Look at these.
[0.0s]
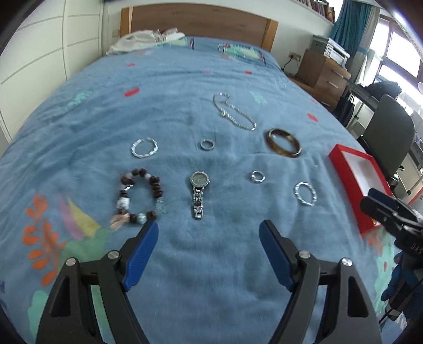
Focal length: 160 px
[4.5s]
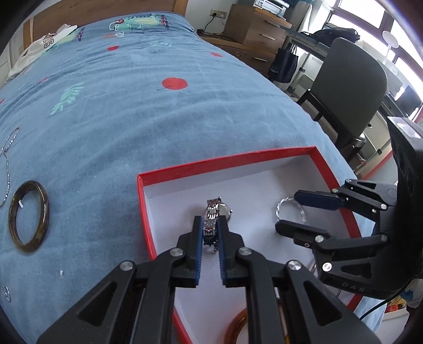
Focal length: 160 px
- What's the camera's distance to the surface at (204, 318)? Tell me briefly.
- About 8.8 centimetres from the camera.
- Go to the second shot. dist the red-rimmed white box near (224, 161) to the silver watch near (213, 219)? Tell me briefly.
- They're about 4.6 centimetres apart.
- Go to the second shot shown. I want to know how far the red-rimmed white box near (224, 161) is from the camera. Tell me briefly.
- The camera is 12.7 centimetres from the red-rimmed white box near (224, 161).
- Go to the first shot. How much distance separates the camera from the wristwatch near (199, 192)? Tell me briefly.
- I'd estimate 19.6 centimetres.
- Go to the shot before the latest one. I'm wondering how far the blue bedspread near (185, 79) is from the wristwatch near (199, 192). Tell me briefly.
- About 38.8 centimetres.
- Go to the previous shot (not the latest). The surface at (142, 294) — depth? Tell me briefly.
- The camera is 11.8 centimetres from the surface at (142, 294).
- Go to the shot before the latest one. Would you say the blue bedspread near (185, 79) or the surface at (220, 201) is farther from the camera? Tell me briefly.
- The blue bedspread near (185, 79), by depth.
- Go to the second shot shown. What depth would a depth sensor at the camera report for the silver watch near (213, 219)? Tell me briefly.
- 12.3 centimetres from the camera.
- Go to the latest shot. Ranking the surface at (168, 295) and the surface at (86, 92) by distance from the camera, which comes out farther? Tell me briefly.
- Farther: the surface at (86, 92)
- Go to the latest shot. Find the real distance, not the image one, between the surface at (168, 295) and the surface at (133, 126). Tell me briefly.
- It's about 17.3 centimetres.
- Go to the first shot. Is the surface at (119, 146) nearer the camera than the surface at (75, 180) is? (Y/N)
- N
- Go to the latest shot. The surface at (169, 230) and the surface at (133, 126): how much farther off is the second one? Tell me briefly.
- About 4.6 centimetres.
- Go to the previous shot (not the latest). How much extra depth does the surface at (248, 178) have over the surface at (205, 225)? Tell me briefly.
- Roughly 4.6 centimetres.
